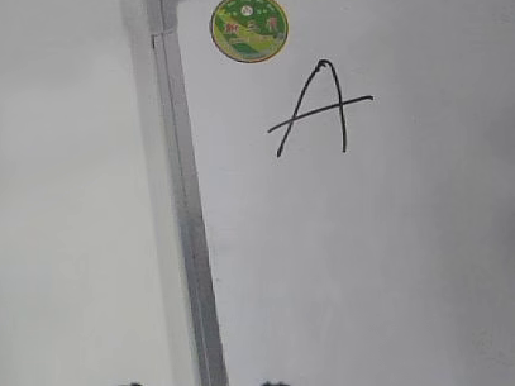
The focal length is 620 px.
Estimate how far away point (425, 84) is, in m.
0.440
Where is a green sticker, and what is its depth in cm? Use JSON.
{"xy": [248, 22], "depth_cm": 45.2}
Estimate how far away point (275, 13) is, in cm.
45.2
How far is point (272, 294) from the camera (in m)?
0.414
